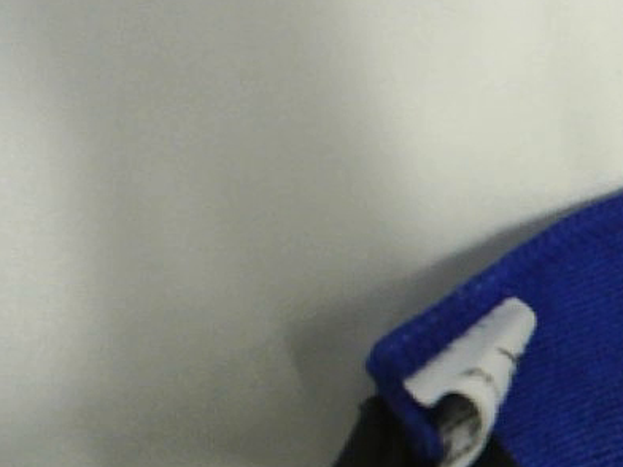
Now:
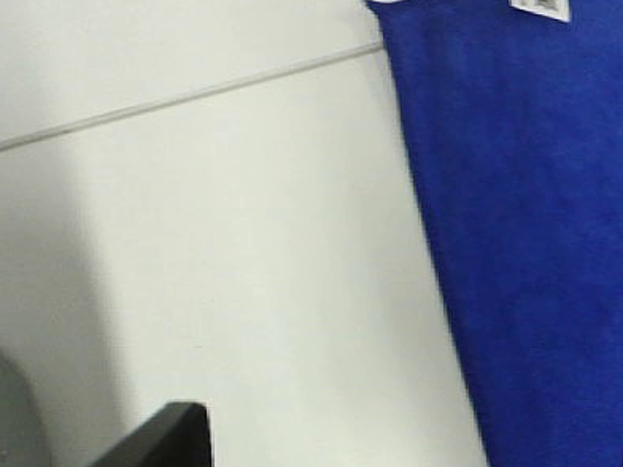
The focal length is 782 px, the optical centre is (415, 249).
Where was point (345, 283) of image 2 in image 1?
out of view
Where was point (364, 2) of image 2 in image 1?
out of view
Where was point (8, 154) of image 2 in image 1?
out of view
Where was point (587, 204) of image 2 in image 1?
out of view
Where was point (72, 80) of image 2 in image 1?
out of view
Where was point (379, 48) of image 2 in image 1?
out of view
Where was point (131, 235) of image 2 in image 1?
out of view
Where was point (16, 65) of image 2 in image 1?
out of view
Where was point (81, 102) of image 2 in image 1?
out of view
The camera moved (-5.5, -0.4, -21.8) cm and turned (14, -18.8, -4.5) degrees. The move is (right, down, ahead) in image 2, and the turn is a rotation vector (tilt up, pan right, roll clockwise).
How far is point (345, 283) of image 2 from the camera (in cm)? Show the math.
Match in image 1: out of view, so can't triangulate
Depth by eye ~ 33.6 cm
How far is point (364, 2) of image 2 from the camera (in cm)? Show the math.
Match in image 1: out of view, so can't triangulate
Depth by eye ~ 34.8 cm
